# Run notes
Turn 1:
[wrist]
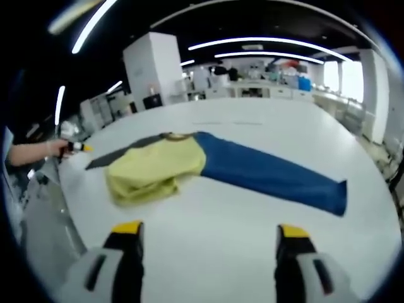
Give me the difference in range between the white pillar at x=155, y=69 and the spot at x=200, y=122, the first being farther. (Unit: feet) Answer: Around 5 ft, I think.
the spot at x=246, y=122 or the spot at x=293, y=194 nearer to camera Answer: Going with the spot at x=293, y=194.
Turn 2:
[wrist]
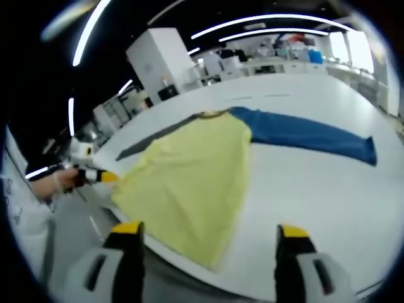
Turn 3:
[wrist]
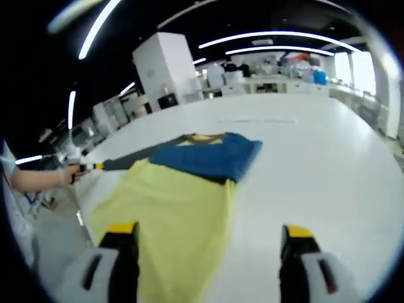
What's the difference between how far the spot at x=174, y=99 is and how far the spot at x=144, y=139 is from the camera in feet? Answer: Roughly 6 ft.
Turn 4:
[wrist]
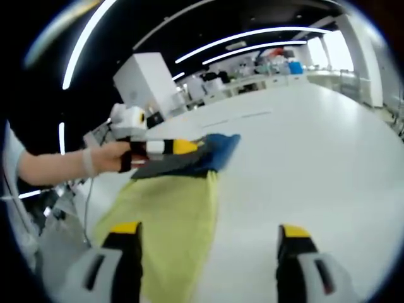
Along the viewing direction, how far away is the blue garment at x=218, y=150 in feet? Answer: I'd estimate 1 ft.
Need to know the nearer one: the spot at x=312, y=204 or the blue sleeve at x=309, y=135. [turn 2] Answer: I'd say the spot at x=312, y=204.
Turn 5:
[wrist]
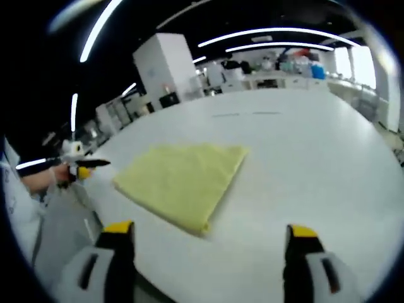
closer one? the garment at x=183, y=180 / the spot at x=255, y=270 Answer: It looks like the spot at x=255, y=270 is nearer.
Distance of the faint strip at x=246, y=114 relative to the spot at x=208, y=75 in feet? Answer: Roughly 8 ft in a straight line.
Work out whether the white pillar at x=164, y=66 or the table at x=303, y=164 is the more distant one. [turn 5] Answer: The white pillar is deeper.
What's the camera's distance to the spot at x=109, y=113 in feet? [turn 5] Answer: I'd say 14 ft.
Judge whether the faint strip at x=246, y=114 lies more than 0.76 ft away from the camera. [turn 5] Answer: yes
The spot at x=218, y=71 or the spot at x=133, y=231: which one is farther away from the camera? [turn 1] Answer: My answer is the spot at x=218, y=71.
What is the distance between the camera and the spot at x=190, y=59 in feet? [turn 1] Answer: 16 ft from the camera.
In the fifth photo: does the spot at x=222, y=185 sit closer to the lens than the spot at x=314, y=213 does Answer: no
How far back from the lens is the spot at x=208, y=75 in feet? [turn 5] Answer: It's roughly 7 ft from the lens.
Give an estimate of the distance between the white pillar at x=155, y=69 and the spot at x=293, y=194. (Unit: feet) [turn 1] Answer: Approximately 10 ft.
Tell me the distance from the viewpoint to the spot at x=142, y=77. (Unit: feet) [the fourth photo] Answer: Estimated at 7 ft.
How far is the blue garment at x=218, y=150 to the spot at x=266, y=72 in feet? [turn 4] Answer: They're about 20 ft apart.
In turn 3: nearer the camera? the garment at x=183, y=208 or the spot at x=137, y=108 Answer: It looks like the garment at x=183, y=208 is nearer.
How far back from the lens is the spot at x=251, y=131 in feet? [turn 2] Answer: It's 1 ft away.
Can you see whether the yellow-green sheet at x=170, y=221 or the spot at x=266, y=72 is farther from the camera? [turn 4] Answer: Farther: the spot at x=266, y=72
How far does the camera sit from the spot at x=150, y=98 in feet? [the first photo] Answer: It's 8 ft away.
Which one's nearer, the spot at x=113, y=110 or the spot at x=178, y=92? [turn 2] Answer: Closer: the spot at x=178, y=92
